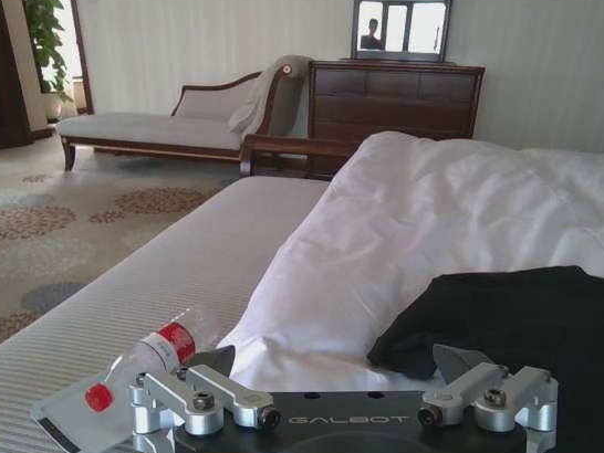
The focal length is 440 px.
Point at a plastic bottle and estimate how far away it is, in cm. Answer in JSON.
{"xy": [168, 348], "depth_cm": 60.1}
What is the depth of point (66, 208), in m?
2.64
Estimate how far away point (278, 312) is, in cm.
42.4
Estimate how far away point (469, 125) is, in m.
2.94
